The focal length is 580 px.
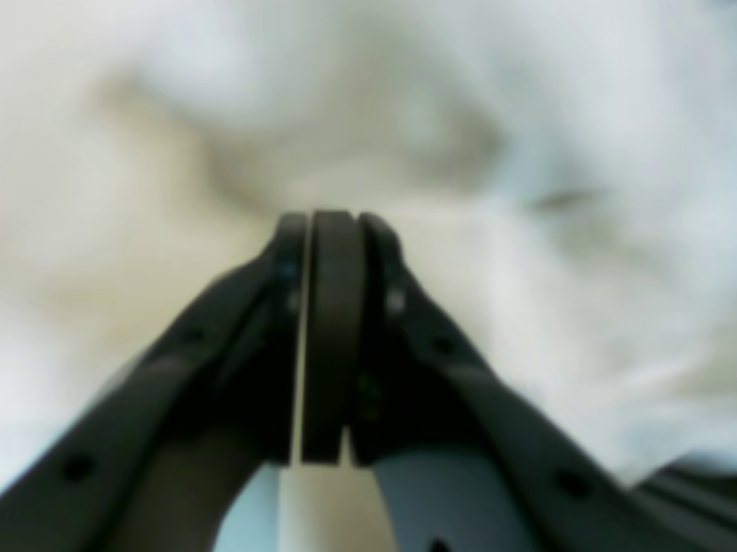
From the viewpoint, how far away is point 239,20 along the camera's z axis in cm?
13.8

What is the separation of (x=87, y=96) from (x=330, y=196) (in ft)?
0.20

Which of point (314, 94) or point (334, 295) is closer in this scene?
point (334, 295)

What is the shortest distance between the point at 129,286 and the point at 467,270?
83 millimetres

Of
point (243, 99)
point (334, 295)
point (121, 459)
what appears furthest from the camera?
point (243, 99)

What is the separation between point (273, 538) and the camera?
14.2 centimetres

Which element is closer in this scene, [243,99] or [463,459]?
[463,459]

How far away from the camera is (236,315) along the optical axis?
3.59 inches

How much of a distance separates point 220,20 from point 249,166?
0.113ft

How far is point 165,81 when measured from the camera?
0.13 meters

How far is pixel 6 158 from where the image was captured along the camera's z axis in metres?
0.12

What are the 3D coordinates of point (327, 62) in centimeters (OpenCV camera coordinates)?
(-1.0, -5.3, 14.6)

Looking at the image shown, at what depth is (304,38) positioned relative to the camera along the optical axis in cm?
14.4

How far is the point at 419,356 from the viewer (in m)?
0.09

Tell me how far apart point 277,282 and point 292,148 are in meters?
0.06

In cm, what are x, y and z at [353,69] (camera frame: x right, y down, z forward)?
(-0.4, -5.2, 14.9)

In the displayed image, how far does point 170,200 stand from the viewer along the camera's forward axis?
0.13 m
